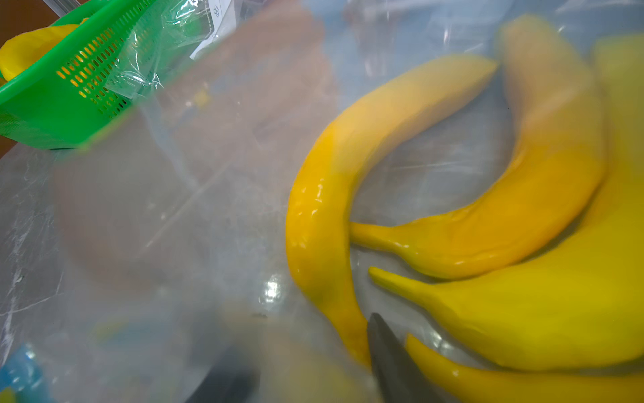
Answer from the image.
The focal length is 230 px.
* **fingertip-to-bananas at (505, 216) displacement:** 0.08 m to the right / 0.04 m up / 0.02 m forward.
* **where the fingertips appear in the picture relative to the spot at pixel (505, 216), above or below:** Below.
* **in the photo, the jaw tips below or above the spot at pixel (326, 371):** Above.
